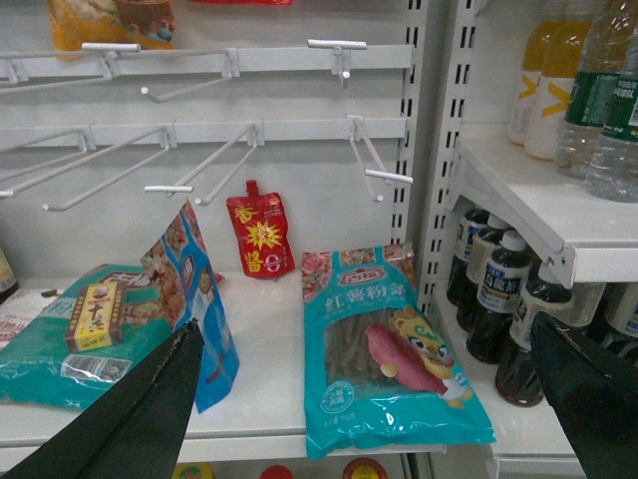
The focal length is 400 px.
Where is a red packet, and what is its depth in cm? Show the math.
Position in the image: (257, 215)
Opposite edges: (248, 180), (273, 277)
Span in pixels = sqrt((273 - 248)**2 + (277 - 180)**2) = 100 px
Physical span ~ 17.7 cm
Distance from the camera = focal length * physical span / span in pixels = 400 * 17.7 / 100 = 70.8 cm
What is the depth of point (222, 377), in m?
0.48
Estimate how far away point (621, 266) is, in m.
0.33
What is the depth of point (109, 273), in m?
0.64
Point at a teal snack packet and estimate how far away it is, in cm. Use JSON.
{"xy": [386, 383], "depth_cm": 45.6}
